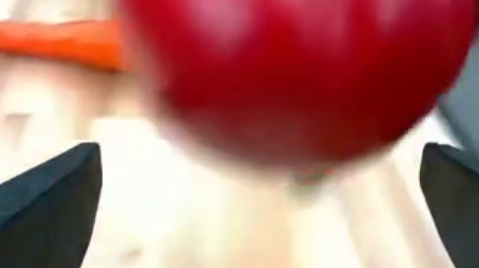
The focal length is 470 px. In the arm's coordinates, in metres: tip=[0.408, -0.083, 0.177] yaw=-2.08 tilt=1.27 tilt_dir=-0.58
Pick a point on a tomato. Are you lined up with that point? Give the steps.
Tomato: at (297, 19)
Spot straight below the gripper: below the image
Gap right in the image: about -0.007 m
Gap up in the image: about -0.008 m, after correcting for the viewing angle (in raw pixels, the point is above the landing spot)
Image right, in the arm's axes = (cos(yaw), sin(yaw)) = (cos(-2.08), sin(-2.08)) = (-0.487, -0.873)
Image up, in the arm's axes = (-sin(yaw), cos(yaw)) = (0.873, -0.487)
Move = gap right * image right + gap up * image up = -0.007 * (-0.487, -0.873) + (-0.008) * (0.873, -0.487) = (-0.004, 0.010) m
Goal = tip + move = (0.408, -0.083) + (-0.004, 0.010) = (0.404, -0.073) m
Length of the move = sqrt((-0.004)^2 + 0.010^2) = 0.011 m
Lined up (within 0.02 m)? 0.011 < 0.02, so yes
